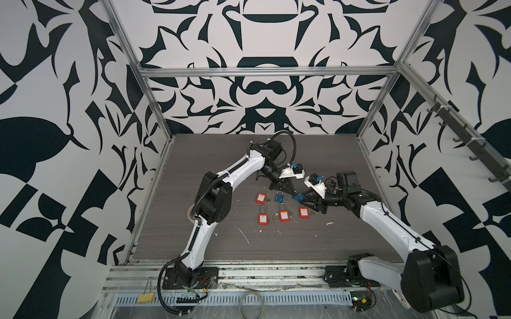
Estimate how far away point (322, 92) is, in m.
1.079
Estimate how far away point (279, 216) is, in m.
0.904
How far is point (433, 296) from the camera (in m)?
0.407
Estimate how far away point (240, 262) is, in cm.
81.0
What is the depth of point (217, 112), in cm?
116.5
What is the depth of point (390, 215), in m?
0.533
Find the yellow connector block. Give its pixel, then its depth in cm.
(148, 296), 71.7 cm
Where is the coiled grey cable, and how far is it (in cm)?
(240, 300), 69.8 cm
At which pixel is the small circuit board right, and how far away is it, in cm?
(361, 301), 71.3 cm
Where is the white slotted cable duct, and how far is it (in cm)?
(169, 298), 71.4 cm
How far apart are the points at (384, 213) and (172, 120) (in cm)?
114.2
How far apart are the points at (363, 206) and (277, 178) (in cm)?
30.5
